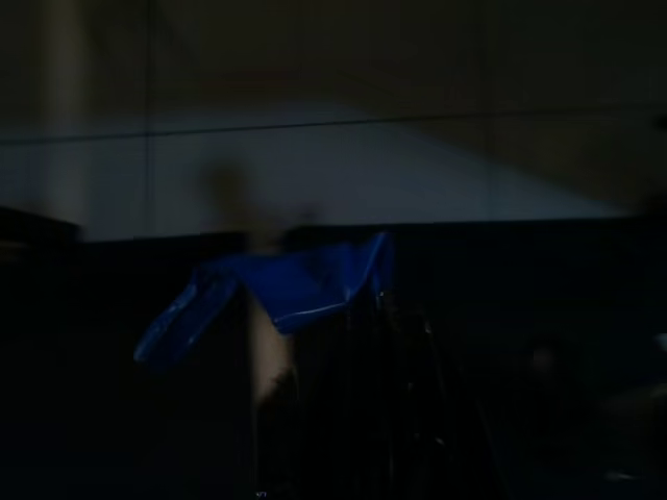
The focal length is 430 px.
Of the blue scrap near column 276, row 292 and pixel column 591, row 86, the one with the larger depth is pixel column 591, row 86.
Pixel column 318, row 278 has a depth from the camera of 12 centimetres.
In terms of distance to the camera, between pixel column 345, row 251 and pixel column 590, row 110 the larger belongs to pixel column 590, row 110.
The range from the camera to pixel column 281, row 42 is 80 centimetres.
